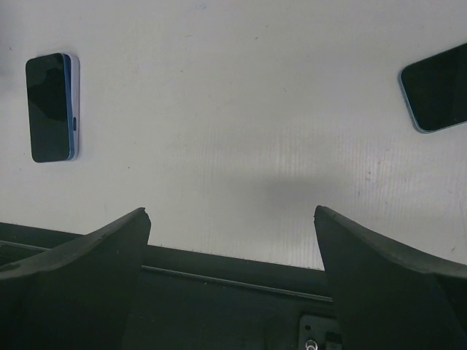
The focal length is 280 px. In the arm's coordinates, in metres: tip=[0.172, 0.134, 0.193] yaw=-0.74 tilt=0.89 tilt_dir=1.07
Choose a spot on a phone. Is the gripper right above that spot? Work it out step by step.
Phone: at (52, 74)
Where the gripper would land: (277, 189)
Offset right in the image ≈ -0.315 m
Offset up in the image ≈ 0.160 m
Image right, in the arm's axes = (cos(yaw), sin(yaw)) = (cos(-0.74), sin(-0.74)) = (0.738, -0.674)
Image up, in the arm's axes = (-sin(yaw), cos(yaw)) = (0.674, 0.738)
Move = offset right × image right + offset up × image up = -0.315 × (0.738, -0.674) + 0.160 × (0.674, 0.738) = (-0.125, 0.330) m
New position = tip + move = (0.172, 0.134) + (-0.125, 0.330) = (0.047, 0.464) m
Length of the move = √((-0.125)² + 0.330²) = 0.353 m
Lined up (within 0.02 m)? 0.353 ≥ 0.02, so no
